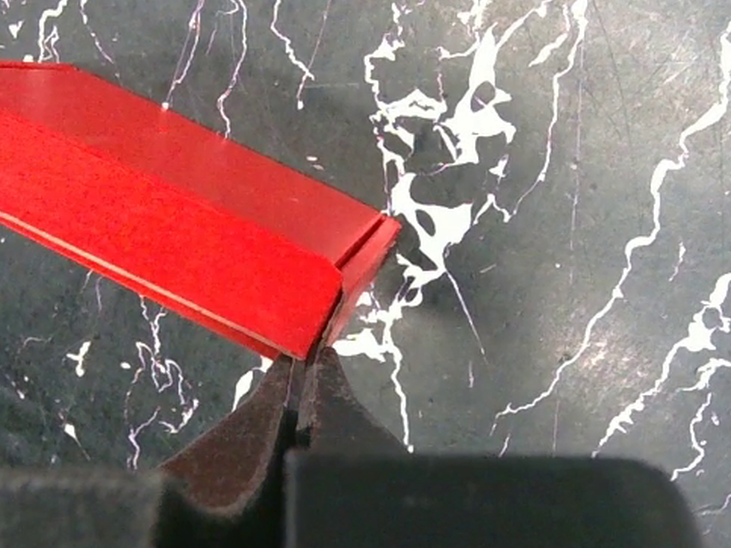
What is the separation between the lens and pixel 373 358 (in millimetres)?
232

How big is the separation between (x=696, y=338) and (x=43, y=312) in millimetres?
236

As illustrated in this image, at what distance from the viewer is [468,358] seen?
0.742 feet

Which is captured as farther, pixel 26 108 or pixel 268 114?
pixel 268 114

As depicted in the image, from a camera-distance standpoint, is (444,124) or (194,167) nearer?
(194,167)

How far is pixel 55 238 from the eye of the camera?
0.435ft

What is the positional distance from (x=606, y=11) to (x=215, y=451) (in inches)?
6.71

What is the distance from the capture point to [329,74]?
210 mm

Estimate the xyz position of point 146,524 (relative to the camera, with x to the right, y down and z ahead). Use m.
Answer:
(-0.012, 0.013, 0.034)

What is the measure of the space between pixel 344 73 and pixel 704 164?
112mm

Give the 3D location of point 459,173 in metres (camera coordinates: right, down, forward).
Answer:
(0.030, -0.032, 0.211)

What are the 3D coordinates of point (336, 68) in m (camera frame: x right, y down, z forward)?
(-0.009, -0.065, 0.209)

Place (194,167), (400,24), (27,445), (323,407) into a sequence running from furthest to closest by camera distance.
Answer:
(27,445)
(400,24)
(194,167)
(323,407)

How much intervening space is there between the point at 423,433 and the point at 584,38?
0.460ft

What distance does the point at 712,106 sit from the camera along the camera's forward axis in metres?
0.193

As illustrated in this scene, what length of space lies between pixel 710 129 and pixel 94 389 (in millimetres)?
236

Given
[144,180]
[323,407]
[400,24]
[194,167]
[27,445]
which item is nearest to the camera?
[323,407]

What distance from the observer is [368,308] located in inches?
8.97

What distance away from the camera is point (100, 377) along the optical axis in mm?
256

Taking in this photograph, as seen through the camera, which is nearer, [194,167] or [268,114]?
[194,167]

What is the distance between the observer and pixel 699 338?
211mm

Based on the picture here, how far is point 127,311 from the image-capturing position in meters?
0.246

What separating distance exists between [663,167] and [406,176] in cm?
7.7
